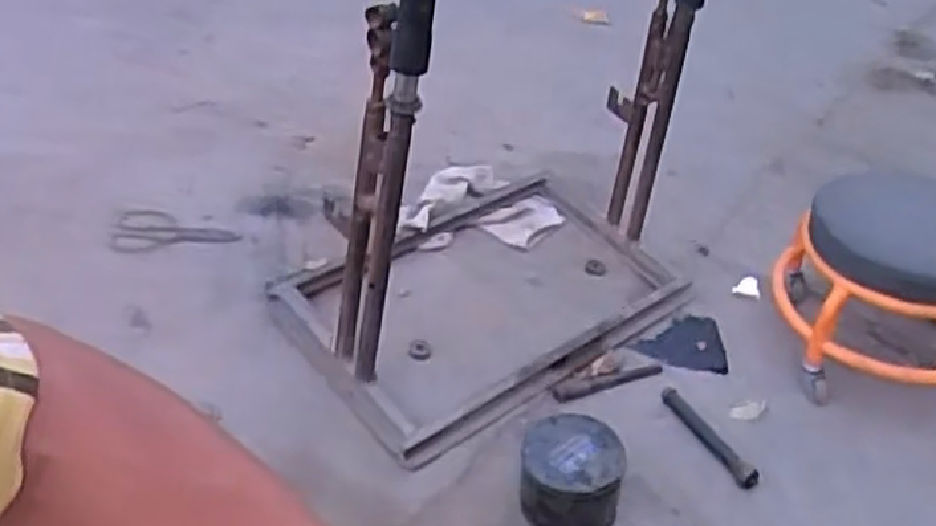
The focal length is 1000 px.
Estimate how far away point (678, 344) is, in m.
1.526
